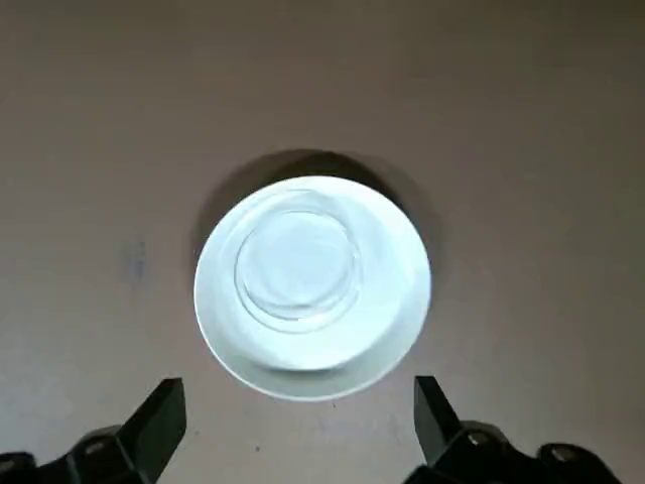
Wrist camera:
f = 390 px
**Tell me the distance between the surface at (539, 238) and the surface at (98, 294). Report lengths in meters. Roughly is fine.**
0.37 meters

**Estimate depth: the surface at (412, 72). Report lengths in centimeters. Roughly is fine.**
29 centimeters

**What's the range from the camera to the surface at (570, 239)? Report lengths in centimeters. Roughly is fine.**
34 centimeters

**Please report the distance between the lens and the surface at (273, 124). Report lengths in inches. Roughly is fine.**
11 inches

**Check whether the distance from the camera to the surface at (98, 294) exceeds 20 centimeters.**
yep

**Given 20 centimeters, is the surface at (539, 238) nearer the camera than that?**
nope

